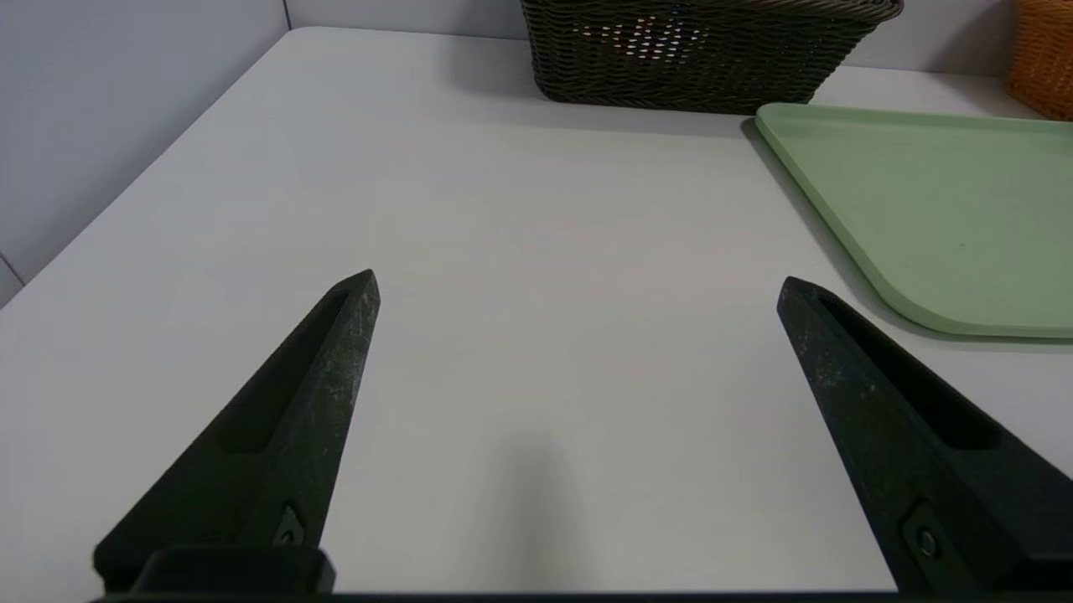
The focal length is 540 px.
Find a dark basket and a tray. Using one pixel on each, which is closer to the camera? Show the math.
Dark basket: pixel (695, 58), depth ≈ 41.5 cm
Tray: pixel (939, 202), depth ≈ 36.1 cm
Comparison: 36.1 < 41.5
Closer: tray
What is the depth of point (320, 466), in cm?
8.8
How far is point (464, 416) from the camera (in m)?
0.214
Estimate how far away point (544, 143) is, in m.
0.391
